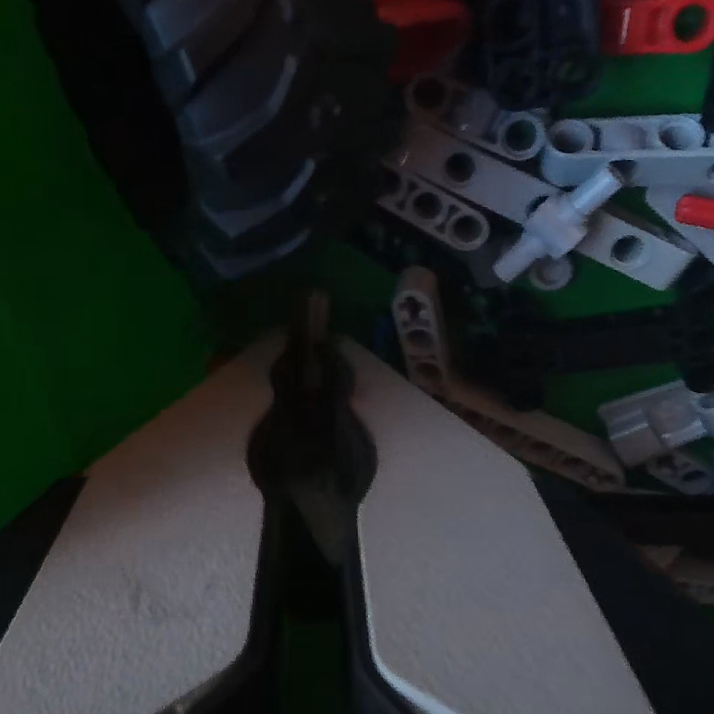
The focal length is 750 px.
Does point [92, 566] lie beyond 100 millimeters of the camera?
no
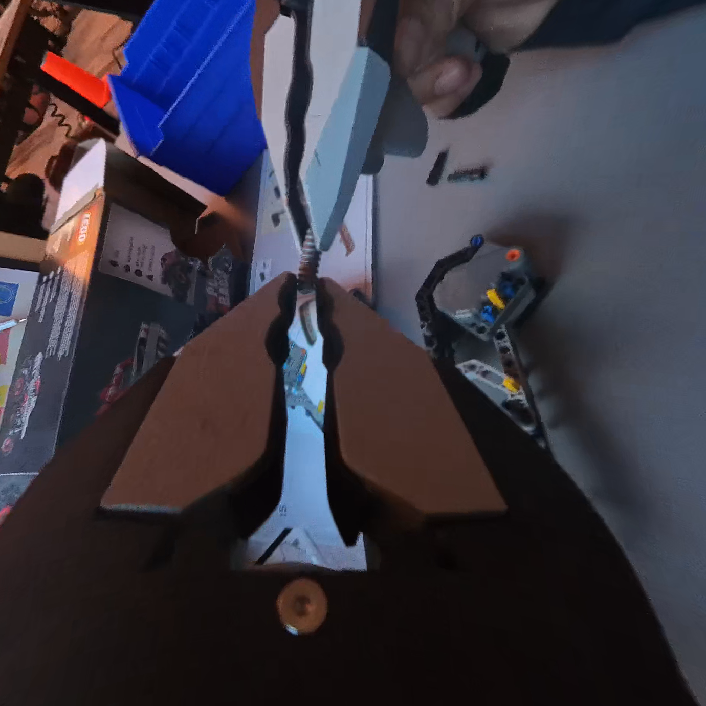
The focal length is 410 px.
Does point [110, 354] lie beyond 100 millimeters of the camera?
yes
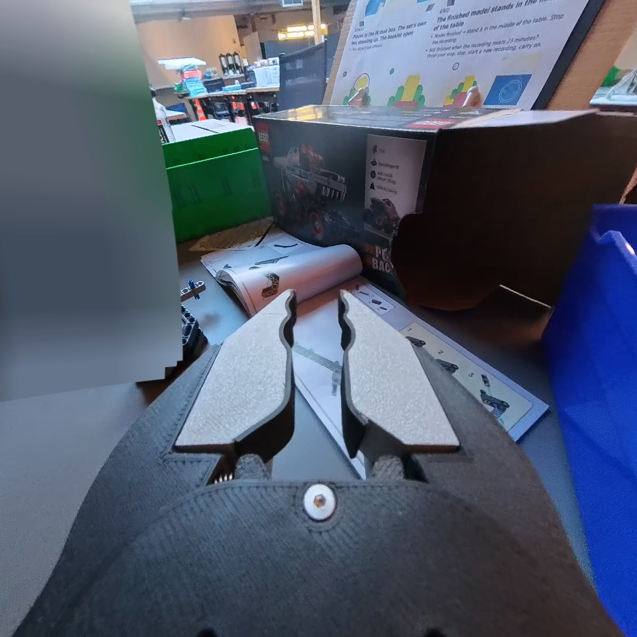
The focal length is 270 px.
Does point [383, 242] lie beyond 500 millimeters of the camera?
no
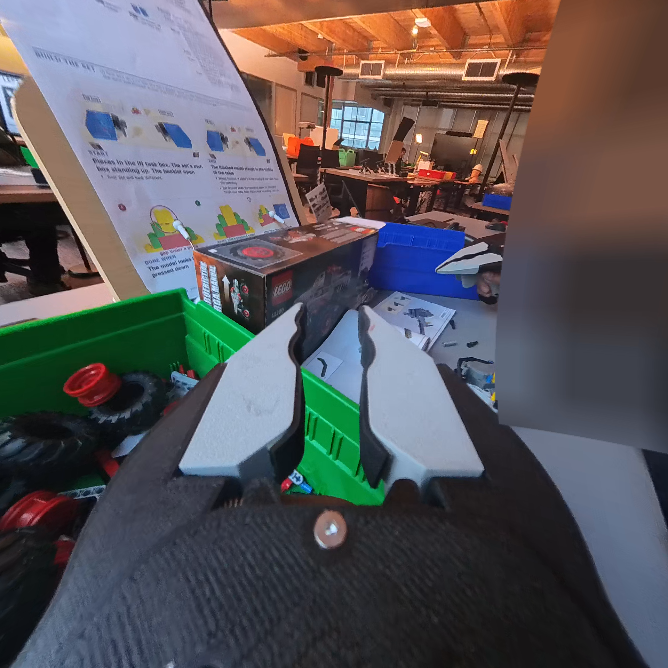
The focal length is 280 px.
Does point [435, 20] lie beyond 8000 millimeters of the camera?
no
